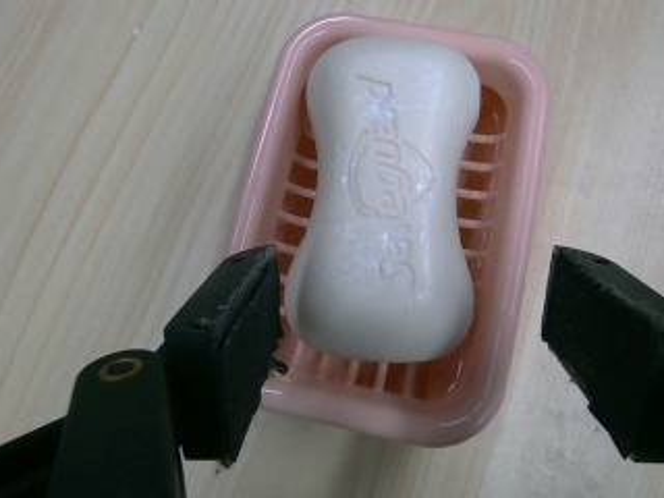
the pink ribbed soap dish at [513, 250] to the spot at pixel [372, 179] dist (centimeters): 4.5
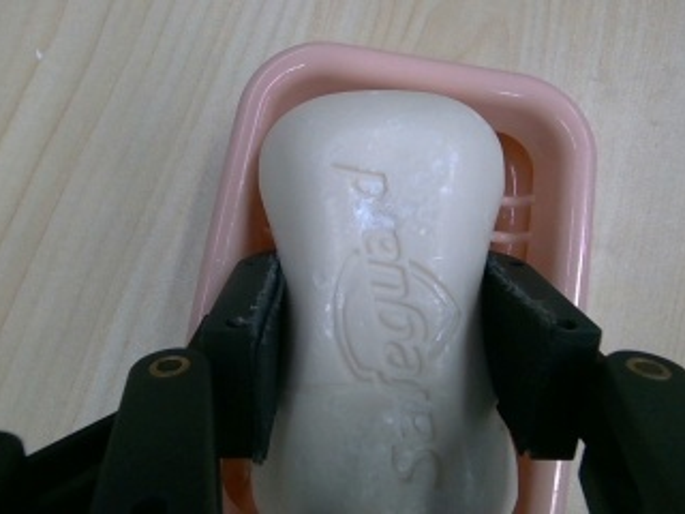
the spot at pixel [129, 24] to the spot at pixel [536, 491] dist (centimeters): 16.9
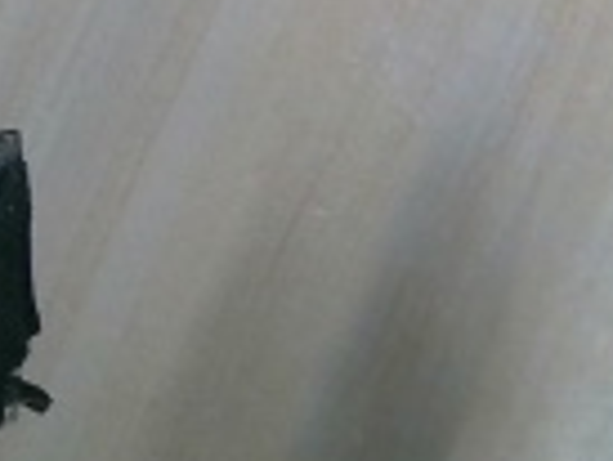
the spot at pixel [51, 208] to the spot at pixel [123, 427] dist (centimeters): 3.5
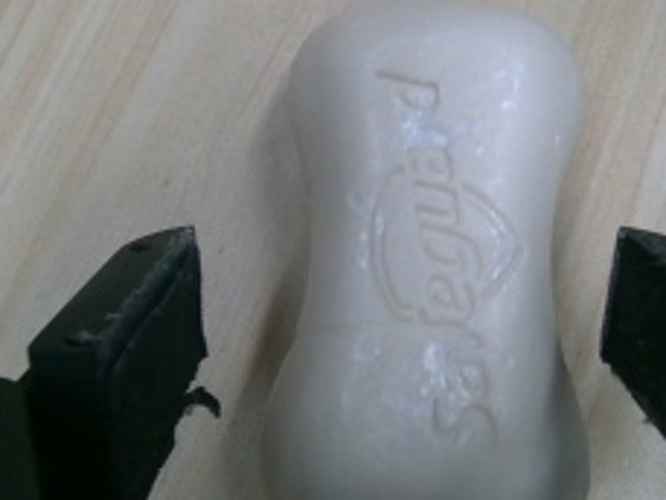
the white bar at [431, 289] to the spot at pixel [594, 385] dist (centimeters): 4.8
